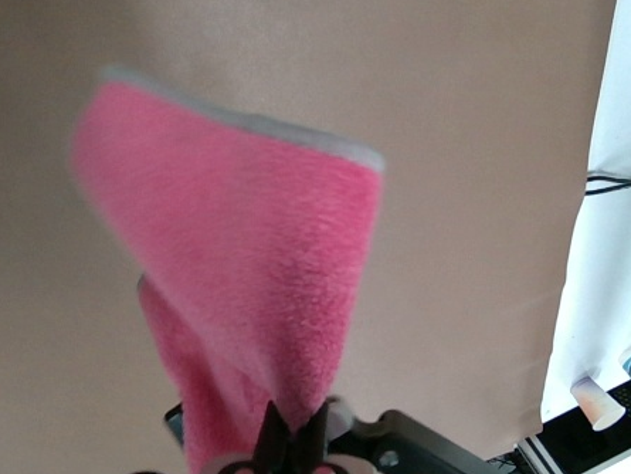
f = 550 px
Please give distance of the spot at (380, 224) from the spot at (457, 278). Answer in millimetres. Approximately 178 mm.
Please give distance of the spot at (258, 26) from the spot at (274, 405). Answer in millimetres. Approximately 348 mm.
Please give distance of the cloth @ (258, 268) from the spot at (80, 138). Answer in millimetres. Approximately 95 mm.
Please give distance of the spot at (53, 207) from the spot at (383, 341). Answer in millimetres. Approximately 462 mm.
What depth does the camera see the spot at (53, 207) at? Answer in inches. I'd say 18.1 in.
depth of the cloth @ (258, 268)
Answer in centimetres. Close to 14.8 cm.
